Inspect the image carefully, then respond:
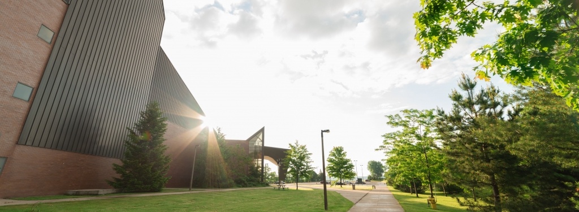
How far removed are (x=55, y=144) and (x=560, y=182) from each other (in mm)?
31838

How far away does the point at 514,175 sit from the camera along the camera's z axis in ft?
41.5

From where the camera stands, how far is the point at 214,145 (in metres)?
43.1

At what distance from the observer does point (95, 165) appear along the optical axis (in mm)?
22953

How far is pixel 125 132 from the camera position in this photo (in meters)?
27.3

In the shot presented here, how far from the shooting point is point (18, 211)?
34.0 feet

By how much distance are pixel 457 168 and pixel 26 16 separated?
30.8 meters

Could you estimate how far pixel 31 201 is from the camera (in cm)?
1432

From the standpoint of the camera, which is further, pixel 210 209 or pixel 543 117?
pixel 210 209

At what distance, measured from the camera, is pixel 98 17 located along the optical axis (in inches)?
881

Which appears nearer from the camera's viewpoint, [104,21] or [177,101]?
[104,21]

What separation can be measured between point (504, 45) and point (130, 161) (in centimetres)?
2864

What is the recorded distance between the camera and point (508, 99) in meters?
14.7

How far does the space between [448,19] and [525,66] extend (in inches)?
66.6

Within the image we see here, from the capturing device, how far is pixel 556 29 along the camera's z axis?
282 inches

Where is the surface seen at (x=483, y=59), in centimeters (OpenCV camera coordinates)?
(403, -97, 498)

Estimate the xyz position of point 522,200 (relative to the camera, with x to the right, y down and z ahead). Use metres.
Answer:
(10.88, 4.43, 11.17)

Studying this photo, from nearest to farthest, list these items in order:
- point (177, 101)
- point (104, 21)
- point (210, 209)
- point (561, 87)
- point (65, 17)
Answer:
point (561, 87), point (210, 209), point (65, 17), point (104, 21), point (177, 101)

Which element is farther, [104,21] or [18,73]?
[104,21]

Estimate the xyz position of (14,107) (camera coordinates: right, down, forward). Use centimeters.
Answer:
(-1837, 11, 1599)

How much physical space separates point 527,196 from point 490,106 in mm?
5979

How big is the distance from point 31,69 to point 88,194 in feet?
34.0

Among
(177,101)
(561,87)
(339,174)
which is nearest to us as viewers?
(561,87)
